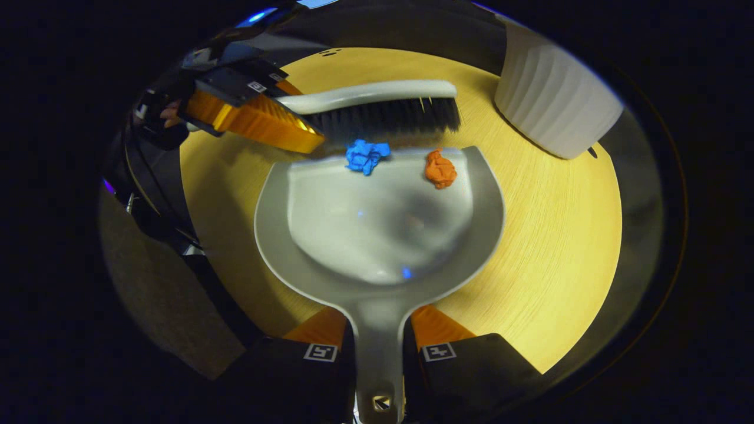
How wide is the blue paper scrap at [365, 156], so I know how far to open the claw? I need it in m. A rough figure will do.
0.04

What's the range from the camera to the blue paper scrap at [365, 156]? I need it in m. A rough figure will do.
0.17

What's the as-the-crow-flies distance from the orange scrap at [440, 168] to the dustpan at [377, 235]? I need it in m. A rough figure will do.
0.09

